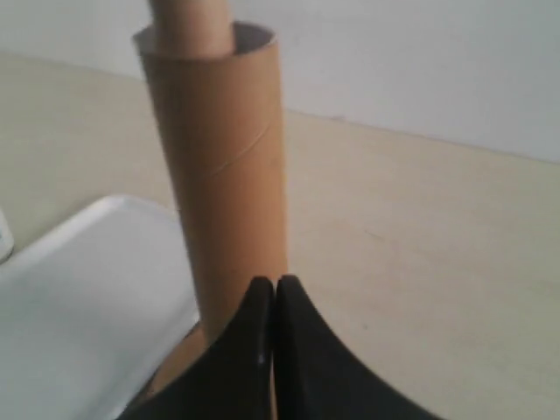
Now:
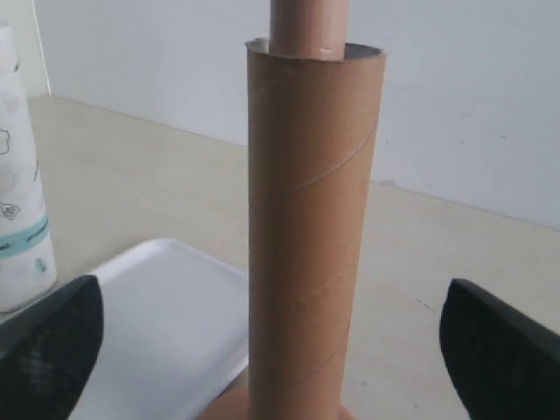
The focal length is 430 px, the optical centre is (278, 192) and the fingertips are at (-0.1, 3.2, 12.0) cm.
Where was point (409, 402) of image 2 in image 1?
[359, 323]
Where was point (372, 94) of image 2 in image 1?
[269, 82]
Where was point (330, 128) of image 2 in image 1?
[229, 121]
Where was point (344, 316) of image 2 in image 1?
[275, 274]
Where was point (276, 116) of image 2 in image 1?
[174, 112]
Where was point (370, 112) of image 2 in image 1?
[269, 100]
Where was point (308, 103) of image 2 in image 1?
[202, 99]
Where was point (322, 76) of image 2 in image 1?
[210, 75]
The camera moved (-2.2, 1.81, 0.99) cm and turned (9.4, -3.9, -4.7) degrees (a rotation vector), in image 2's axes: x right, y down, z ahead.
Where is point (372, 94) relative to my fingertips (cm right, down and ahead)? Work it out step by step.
Match in image 1: (269, 82)
Lens distortion: small
With the camera's turn undone = (269, 82) rotated by (-9.4, 3.9, 4.7) degrees = (304, 155)
Shift in x = 304 − 372 = -68 px
Pixels from centre = 304 − 278 = 26 px
Depth = (focal length × move right − pixels from centre × move ahead) ÷ shift = (430 × (-2.2) − 26 × 0.99) ÷ (-68) = (-946 − 25.74) ÷ (-68) = -971.74 ÷ (-68) = 14.3 cm
Right of the camera = (x − centre x) × depth ÷ focal length = (372 − 278) × 14.3 ÷ 430 = 3.1 cm
Down from the camera = (y − centre y) × depth ÷ focal length = (94 − 192) × 14.3 ÷ 430 = -3.3 cm
From the fingertips = (right, down, depth) − fingertips = (3.1, -3.3, 14.3) − (-0.1, 3.2, 12.0) = (3.2, -6.5, 2.3) cm
Would closing now pinch that exact spot? no
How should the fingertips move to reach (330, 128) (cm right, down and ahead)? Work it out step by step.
Match in image 1: (229, 121)
Lens distortion: small
With the camera's turn undone = (229, 121) rotated by (-9.4, 3.9, 4.7) degrees = (262, 190)
Shift in x = 262 − 330 = -68 px
Pixels from centre = 262 − 278 = -16 px
Depth = (focal length × move right − pixels from centre × move ahead) ÷ shift = (430 × (-2.2) − (-16) × 0.99) ÷ (-68) = (-946 − (-15.84)) ÷ (-68) = -930.16 ÷ (-68) = 13.7 cm
Right of the camera = (x − centre x) × depth ÷ focal length = (330 − 278) × 13.7 ÷ 430 = 1.7 cm
Down from the camera = (y − centre y) × depth ÷ focal length = (128 − 192) × 13.7 ÷ 430 = -2.0 cm
From the fingertips = (right, down, depth) − fingertips = (1.7, -2.0, 13.7) − (-0.1, 3.2, 12.0) = (1.8, -5.2, 1.7) cm
Would closing now pinch that exact spot? no
